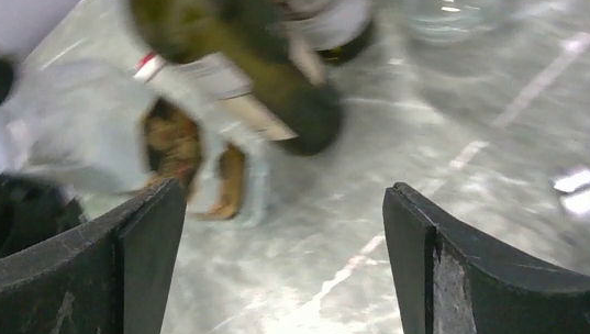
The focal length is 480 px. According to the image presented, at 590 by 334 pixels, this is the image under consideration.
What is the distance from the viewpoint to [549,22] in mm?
358

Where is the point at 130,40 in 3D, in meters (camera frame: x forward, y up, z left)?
(0.554, 0.150, 0.194)

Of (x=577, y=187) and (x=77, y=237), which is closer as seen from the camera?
(x=77, y=237)

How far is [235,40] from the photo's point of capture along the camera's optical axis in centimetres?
25.8

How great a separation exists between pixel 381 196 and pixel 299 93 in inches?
4.32

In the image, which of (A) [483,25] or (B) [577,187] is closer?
(B) [577,187]

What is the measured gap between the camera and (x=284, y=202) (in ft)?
1.343

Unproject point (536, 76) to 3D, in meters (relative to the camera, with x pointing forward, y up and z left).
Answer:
(0.351, 0.068, -0.182)

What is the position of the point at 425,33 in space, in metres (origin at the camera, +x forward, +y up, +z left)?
(0.397, 0.114, -0.112)

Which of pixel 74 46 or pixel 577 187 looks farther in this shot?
pixel 74 46

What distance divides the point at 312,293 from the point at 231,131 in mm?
170

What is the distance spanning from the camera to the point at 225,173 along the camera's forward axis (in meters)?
0.363

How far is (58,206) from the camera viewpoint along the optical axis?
485 mm

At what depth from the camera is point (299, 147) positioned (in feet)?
1.278

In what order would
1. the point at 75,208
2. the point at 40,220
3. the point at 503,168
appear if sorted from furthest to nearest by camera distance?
1. the point at 75,208
2. the point at 40,220
3. the point at 503,168

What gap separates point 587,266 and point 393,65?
0.207 metres

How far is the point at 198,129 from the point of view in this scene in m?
0.324

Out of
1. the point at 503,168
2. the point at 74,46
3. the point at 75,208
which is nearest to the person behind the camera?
the point at 503,168

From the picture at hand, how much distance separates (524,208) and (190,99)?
0.324 meters

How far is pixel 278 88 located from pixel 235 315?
7.81 inches

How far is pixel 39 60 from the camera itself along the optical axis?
61.8 cm

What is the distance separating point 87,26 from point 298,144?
37.9 centimetres

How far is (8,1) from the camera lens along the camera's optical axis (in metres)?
0.596
